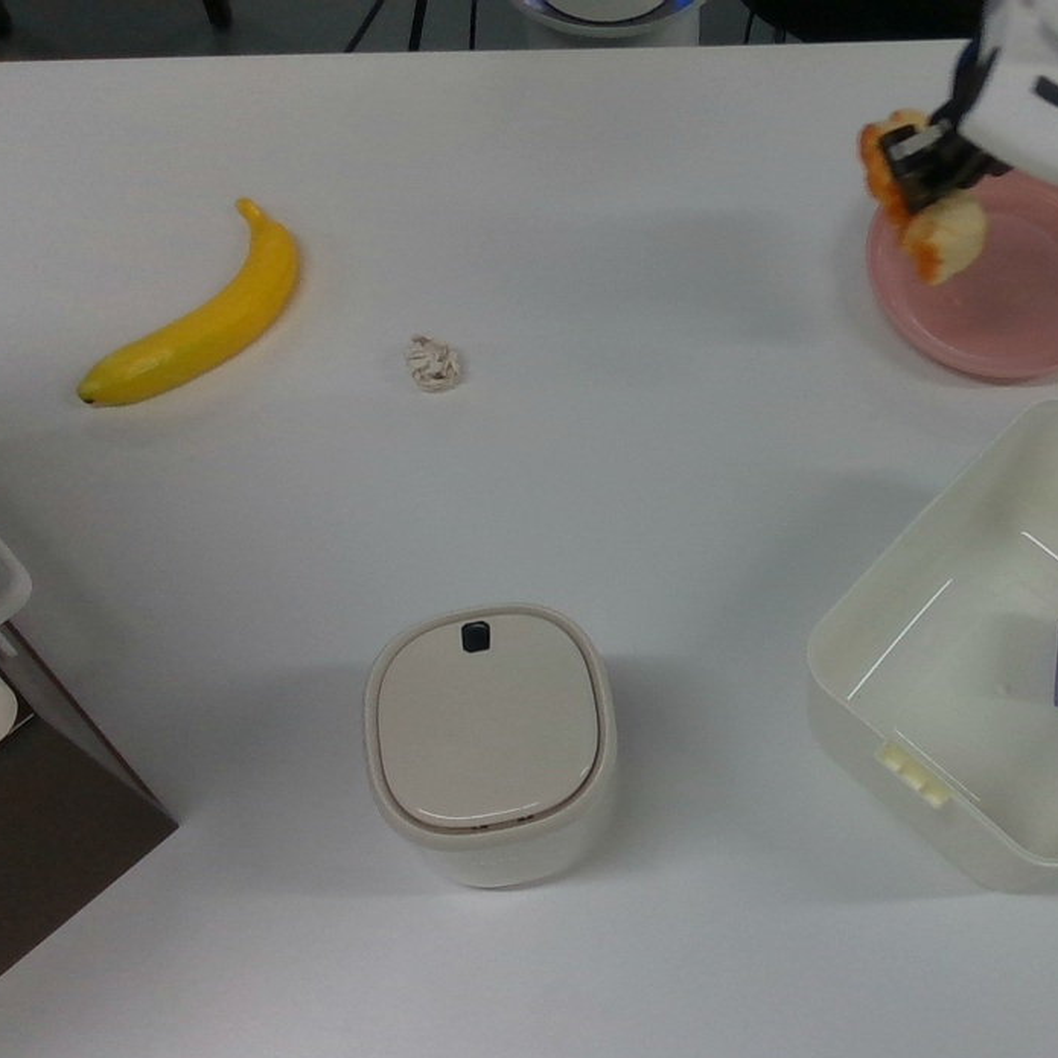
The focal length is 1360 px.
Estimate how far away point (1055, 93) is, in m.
0.66
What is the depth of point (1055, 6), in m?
0.64
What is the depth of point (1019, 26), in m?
0.66
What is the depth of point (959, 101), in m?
0.74
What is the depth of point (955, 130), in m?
0.76
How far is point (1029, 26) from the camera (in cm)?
65.9
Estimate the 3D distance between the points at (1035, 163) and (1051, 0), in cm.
7.4
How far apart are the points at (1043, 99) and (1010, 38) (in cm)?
3.3
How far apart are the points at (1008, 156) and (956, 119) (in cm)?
9.1
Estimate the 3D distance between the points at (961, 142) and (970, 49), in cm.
5.7
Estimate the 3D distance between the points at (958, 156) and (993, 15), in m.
0.12
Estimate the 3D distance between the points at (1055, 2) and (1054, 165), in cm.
7.4
